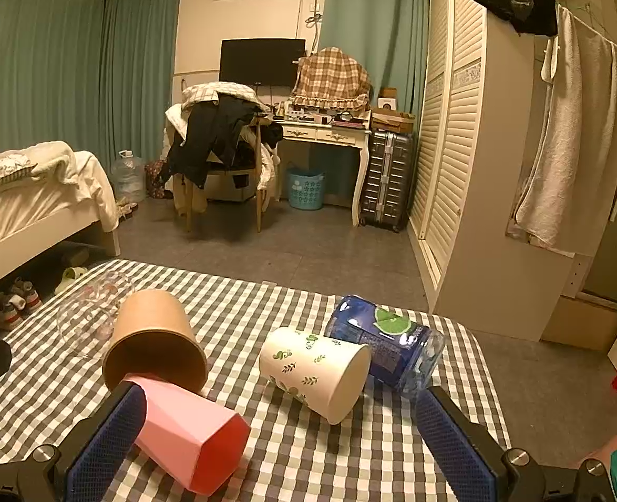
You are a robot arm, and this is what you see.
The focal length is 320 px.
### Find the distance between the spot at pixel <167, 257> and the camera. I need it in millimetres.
~1674 mm

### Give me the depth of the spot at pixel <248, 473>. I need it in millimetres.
~198 mm

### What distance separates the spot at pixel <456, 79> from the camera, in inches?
~59.8 in

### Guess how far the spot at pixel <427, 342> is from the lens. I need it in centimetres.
~27.2 cm

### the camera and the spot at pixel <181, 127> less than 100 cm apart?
no

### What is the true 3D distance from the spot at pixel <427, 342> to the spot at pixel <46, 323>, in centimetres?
~44.1 cm

